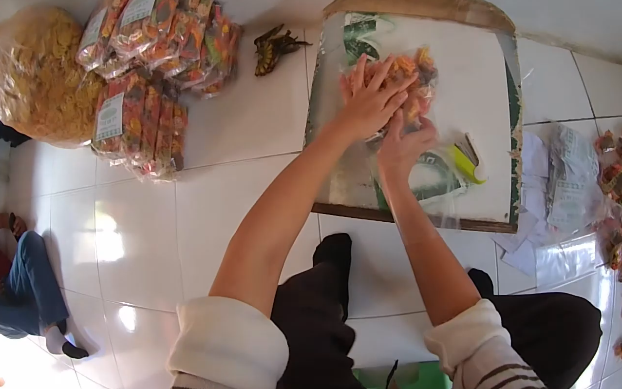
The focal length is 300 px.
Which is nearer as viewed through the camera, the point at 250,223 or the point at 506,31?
the point at 250,223

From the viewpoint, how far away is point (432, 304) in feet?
1.04

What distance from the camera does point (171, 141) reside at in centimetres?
71.2

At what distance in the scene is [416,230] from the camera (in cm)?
35.0

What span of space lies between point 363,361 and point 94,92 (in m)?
1.00

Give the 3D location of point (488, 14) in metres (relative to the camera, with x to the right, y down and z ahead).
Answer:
(0.325, -0.330, 0.404)

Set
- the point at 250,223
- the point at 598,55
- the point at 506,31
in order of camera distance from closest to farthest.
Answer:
1. the point at 250,223
2. the point at 506,31
3. the point at 598,55

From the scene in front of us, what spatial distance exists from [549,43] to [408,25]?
0.50m

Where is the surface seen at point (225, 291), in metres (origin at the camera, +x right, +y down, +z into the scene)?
(-0.072, 0.082, 0.235)

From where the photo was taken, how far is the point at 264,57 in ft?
2.34

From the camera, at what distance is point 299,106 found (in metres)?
0.71

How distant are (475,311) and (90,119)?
1003mm

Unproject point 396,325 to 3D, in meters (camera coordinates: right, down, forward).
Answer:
(0.183, 0.293, 0.597)

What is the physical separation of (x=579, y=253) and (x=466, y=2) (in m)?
0.65

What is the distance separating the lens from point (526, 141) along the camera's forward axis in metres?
0.56

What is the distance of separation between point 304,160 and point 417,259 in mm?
182

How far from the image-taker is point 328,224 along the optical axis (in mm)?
688

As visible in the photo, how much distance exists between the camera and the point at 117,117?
556 mm

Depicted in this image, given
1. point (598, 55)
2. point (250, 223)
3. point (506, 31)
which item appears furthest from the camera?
point (598, 55)

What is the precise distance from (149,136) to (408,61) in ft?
1.94

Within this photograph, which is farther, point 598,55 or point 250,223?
point 598,55

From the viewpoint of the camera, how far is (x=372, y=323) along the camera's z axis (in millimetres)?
616
